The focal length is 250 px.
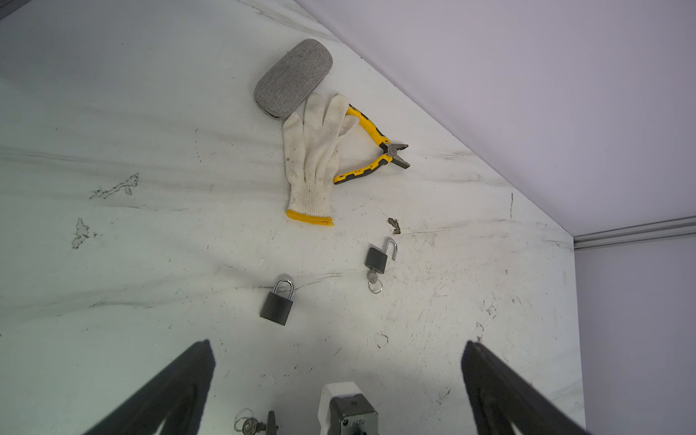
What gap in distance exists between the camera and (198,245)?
291 millimetres

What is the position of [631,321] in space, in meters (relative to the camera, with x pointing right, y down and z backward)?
(0.658, 0.226, -0.616)

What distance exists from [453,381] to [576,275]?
1.834 ft

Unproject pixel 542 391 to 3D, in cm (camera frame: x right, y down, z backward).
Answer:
(38.6, 32.3, -52.1)

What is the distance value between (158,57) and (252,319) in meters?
0.333

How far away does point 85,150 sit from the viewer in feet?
0.856

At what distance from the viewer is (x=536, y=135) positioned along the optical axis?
552 mm

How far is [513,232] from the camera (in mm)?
606

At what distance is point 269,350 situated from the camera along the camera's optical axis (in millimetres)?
302

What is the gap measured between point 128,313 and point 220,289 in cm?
8.4

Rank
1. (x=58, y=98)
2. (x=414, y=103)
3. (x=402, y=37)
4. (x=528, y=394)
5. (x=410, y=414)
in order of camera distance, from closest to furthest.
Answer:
(x=528, y=394)
(x=58, y=98)
(x=410, y=414)
(x=402, y=37)
(x=414, y=103)

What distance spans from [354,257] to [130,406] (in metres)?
0.326

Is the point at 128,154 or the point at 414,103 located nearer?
the point at 128,154

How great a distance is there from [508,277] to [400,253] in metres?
0.293

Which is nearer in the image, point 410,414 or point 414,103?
point 410,414

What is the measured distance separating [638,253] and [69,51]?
3.728 feet

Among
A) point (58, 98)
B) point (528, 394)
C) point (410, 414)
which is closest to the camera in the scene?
point (528, 394)

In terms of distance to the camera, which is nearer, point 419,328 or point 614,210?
point 419,328

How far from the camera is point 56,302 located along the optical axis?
8.92 inches

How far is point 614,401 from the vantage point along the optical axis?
1.904ft

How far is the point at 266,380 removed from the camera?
0.293 m

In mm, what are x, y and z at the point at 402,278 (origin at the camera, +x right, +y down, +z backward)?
(87, 92, -421)

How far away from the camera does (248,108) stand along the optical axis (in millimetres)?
361
